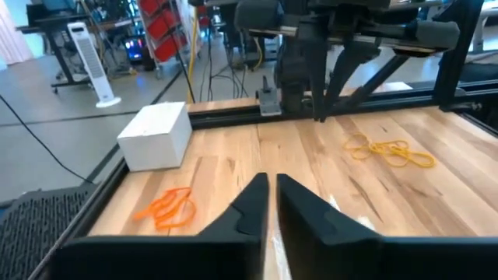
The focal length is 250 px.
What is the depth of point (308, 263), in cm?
6.8
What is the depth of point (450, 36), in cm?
19.8
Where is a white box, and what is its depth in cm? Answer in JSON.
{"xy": [154, 136], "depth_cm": 46.4}
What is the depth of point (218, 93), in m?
2.851
